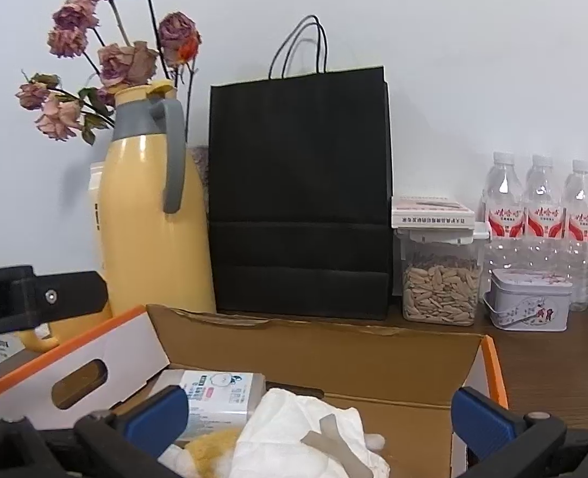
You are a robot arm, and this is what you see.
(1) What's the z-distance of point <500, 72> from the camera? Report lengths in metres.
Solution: 0.523
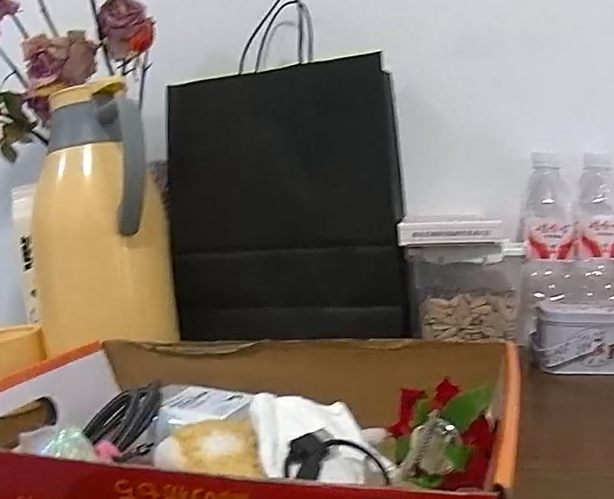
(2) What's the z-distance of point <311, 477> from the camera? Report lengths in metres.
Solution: 0.239
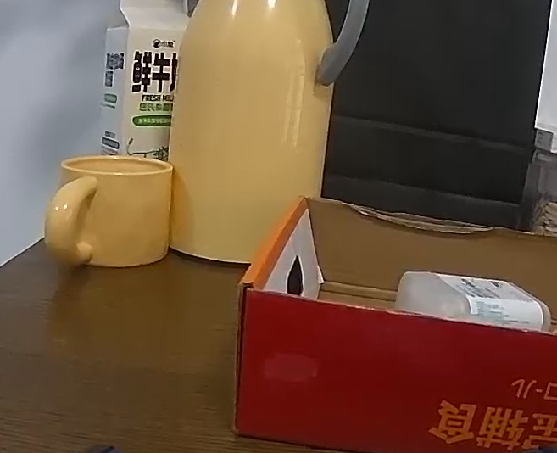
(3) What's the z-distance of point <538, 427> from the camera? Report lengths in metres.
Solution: 0.254
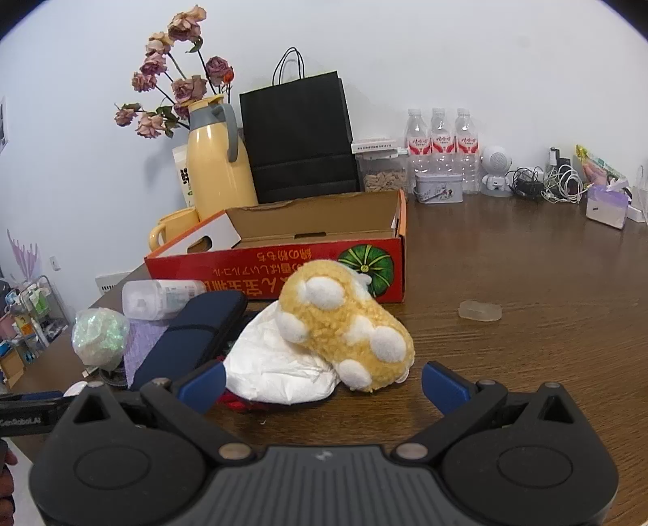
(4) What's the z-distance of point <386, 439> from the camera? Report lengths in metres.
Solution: 0.171
